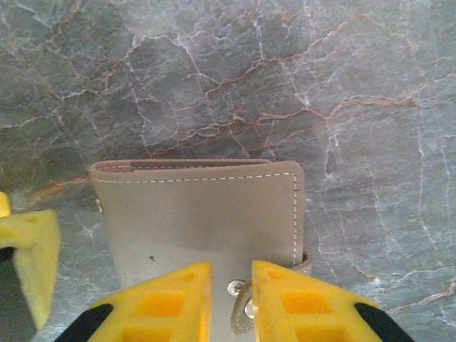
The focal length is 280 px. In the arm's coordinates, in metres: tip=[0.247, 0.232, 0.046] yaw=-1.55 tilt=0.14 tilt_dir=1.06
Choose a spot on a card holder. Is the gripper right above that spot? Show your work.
Card holder: pixel (199, 210)
Going straight down, the gripper lands at: (235, 249)
Error right in the picture ≈ -0.013 m
Error up in the picture ≈ 0.016 m
Picture right, in the arm's axes = (cos(yaw), sin(yaw)) = (cos(-1.55), sin(-1.55)) = (0.021, -1.000)
Picture up, in the arm's axes = (-sin(yaw), cos(yaw)) = (1.000, 0.021)
Move = error right · picture right + error up · picture up = -0.013 · (0.021, -1.000) + 0.016 · (1.000, 0.021) = (0.016, 0.013) m
Target = tip + move = (0.247, 0.232) + (0.016, 0.013) = (0.263, 0.245) m
Distance to move = √(0.016² + 0.013²) = 0.021 m
Lined up (within 0.02 m)? 0.021 ≥ 0.02, so no
